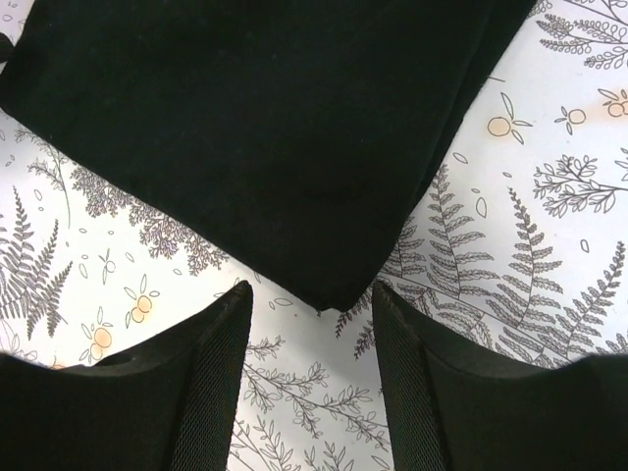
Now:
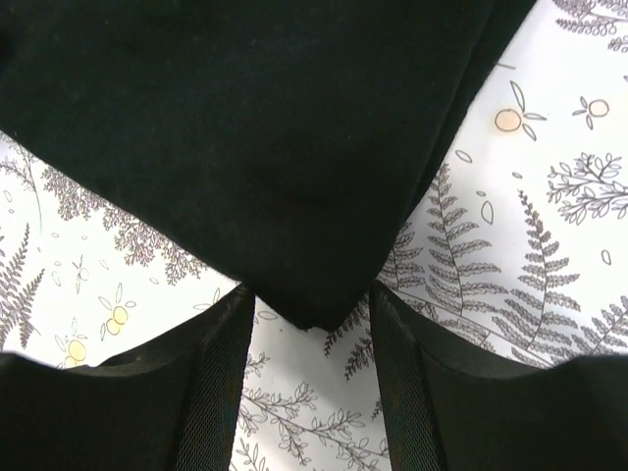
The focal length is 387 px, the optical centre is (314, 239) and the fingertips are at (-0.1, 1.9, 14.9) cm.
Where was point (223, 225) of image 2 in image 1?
[250, 217]
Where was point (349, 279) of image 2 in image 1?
[359, 267]
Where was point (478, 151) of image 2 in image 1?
[473, 153]
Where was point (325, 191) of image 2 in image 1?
[337, 189]
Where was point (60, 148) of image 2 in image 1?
[93, 150]
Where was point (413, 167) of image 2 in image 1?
[417, 167]
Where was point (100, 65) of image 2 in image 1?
[130, 74]
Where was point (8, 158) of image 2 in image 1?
[38, 159]
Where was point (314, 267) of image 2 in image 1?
[327, 257]
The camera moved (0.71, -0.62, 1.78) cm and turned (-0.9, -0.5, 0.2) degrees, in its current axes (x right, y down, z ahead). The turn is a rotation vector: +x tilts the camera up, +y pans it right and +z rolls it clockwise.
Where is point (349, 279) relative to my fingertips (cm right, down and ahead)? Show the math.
Match in image 1: (359, 267)
Lens distortion: small
With the camera's turn undone = (359, 267) rotated by (0.9, 0.5, -0.2) degrees = (362, 261)
Parallax in y = 261 − 279 = -18 px
Pixels from centre = 261 − 239 = 22 px
Depth = (focal length × move down − pixels from centre × move ahead) / parallax = (387 × (-0.62) − 22 × 1.78) / (-18) = (-239.94 − 39.16) / (-18) = -279.1 / (-18) = 15.5 cm
Right of the camera = (x − centre x) × depth / focal length = (349 − 314) × 15.5 / 387 = 1.4 cm
Down from the camera = (y − centre y) × depth / focal length = (279 − 239) × 15.5 / 387 = 1.6 cm
Offset = (right, down, depth) − fingertips = (1.4, 1.6, 15.5) − (-0.1, 1.9, 14.9) = (1.5, -0.3, 0.6) cm
Between the fingers? maybe
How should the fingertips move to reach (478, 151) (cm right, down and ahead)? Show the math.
Match in image 1: (473, 153)
Lens distortion: small
With the camera's turn undone = (473, 153) rotated by (0.9, 0.5, -0.2) degrees = (477, 146)
Parallax in y = 146 − 151 = -5 px, too small to triangulate
Estimated depth ≈ 14.0 cm
Right of the camera = (x − centre x) × depth / focal length = (478 − 314) × 14.0 / 387 = 5.9 cm
Down from the camera = (y − centre y) × depth / focal length = (151 − 239) × 14.0 / 387 = -3.2 cm
Offset = (right, down, depth) − fingertips = (5.9, -3.2, 14.0) − (-0.1, 1.9, 14.9) = (6.0, -5.1, -0.9) cm
Between the fingers? no
